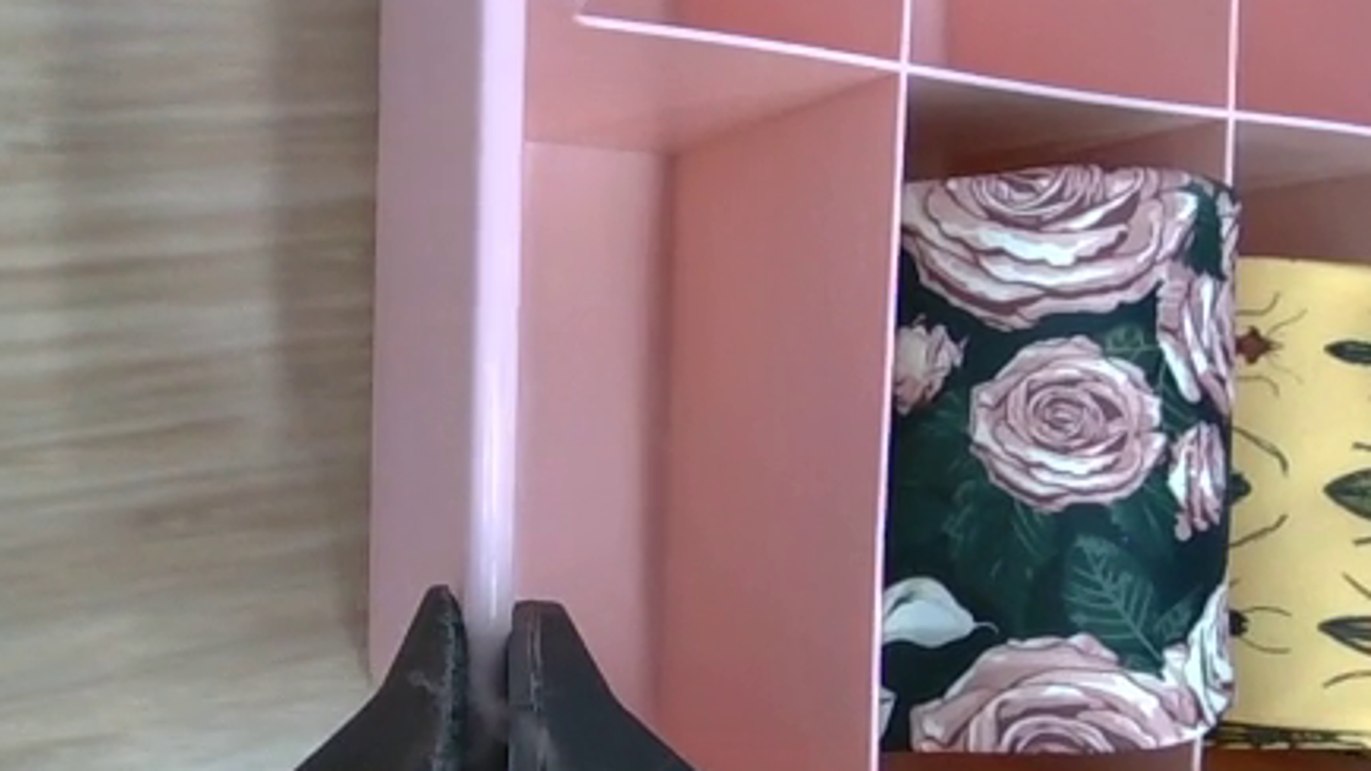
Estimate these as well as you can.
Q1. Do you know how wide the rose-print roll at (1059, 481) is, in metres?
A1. 0.043 m

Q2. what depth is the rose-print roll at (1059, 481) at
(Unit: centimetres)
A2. 16.1 cm

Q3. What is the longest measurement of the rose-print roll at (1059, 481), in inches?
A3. 3.0 in

